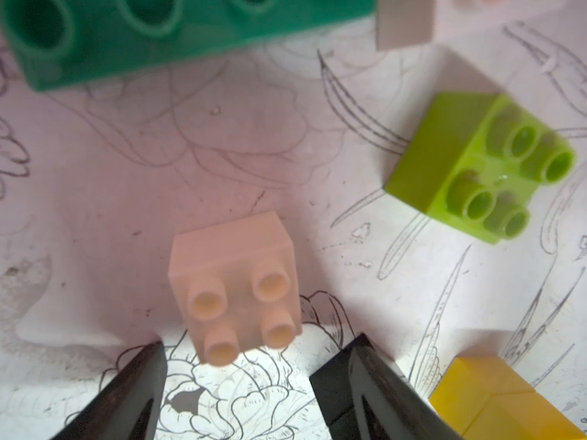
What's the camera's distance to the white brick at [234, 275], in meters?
0.065 meters

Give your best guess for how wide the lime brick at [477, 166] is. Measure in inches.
1.4 inches

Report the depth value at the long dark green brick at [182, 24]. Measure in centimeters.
4.4 centimeters

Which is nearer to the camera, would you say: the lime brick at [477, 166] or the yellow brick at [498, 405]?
the lime brick

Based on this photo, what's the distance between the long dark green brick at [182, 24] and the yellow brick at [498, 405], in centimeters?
17.6 centimeters

